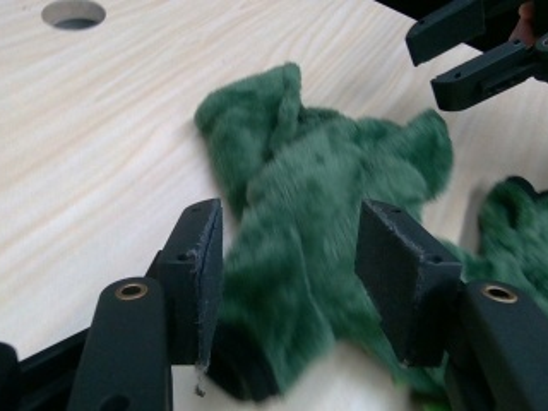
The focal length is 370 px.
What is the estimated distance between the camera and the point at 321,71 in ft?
1.049

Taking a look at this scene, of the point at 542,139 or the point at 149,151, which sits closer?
the point at 149,151

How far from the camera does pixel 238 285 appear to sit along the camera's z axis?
155 mm

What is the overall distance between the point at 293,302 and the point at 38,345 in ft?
0.384

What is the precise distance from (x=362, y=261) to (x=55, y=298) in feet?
0.499

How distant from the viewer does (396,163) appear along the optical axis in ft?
0.599

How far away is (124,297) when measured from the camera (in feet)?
0.216

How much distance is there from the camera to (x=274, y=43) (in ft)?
1.084

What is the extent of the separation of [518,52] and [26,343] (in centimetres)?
25.7

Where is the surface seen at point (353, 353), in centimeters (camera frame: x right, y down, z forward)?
(4.0, 7.4, 18.7)

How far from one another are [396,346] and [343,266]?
84 mm

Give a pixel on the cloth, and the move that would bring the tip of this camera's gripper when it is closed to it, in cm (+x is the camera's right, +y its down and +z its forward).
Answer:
[307,223], offset (1.0, 0.0, 5.0)

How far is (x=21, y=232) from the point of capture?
0.622 ft

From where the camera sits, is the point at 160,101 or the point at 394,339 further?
the point at 160,101

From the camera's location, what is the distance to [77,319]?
0.563ft

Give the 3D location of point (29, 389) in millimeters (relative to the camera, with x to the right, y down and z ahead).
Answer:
(-39, 29, 57)

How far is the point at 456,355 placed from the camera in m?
0.072

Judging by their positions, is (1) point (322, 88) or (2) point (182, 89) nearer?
(2) point (182, 89)
